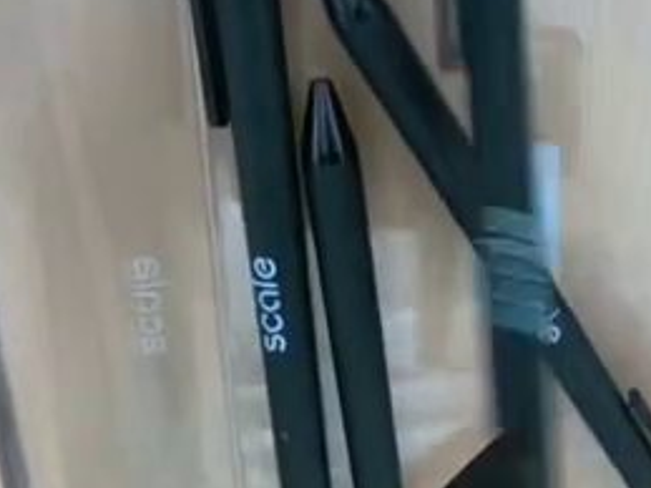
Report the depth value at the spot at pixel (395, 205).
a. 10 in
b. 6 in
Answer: b
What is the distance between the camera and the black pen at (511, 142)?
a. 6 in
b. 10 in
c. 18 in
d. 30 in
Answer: a
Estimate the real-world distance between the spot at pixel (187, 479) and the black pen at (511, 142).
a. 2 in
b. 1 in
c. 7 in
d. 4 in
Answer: d
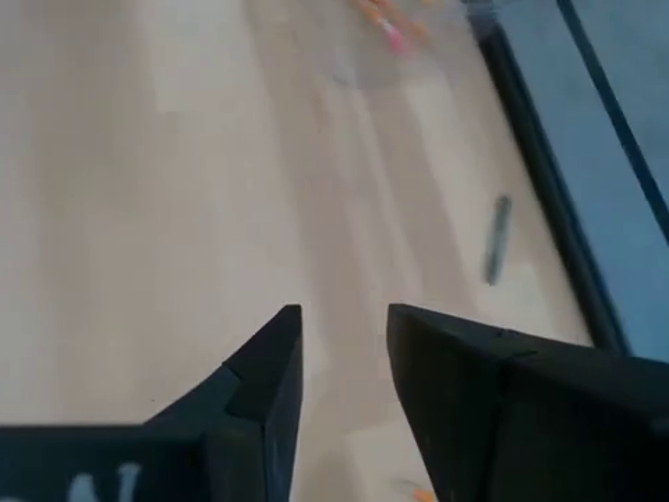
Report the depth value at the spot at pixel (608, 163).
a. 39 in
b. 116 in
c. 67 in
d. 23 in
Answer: c
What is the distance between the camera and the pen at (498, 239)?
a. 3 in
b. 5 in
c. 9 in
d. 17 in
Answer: d
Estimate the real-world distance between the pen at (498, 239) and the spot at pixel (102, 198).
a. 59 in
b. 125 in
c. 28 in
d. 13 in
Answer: d
